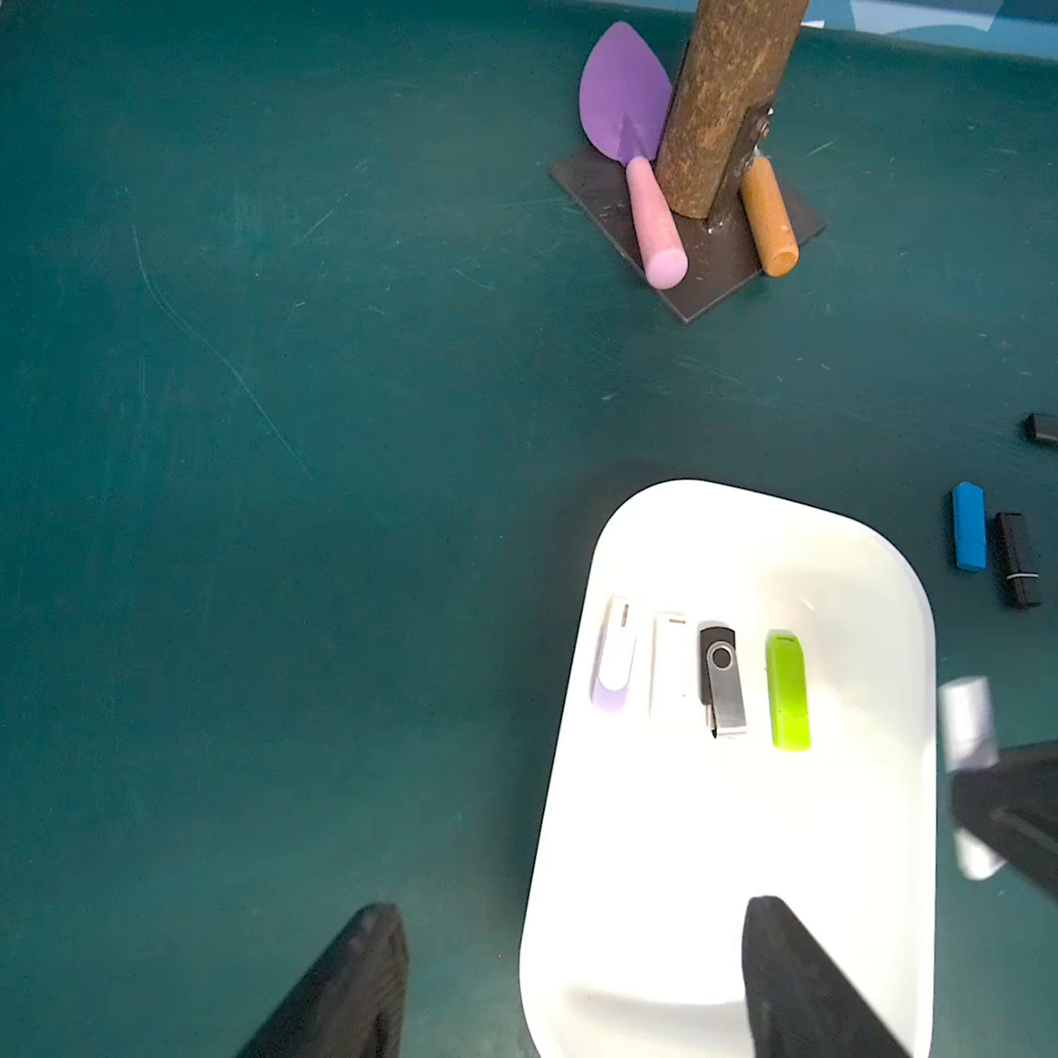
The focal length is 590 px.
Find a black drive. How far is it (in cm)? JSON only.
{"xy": [1017, 557], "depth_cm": 35.3}
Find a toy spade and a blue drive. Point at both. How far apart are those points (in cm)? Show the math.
Toy spade: at (624, 99), depth: about 39.6 cm
Blue drive: at (968, 526), depth: about 35.5 cm
Offset in the image plane: about 33.8 cm
Depth offset = 39.6 - 35.5 = 4.1 cm
Total distance = sqrt(offset in the image plane^2 + depth offset^2) = sqrt(33.8^2 + 4.1^2) = 34.0 cm
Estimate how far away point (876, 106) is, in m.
0.449
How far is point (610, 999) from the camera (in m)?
0.269
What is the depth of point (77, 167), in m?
0.356
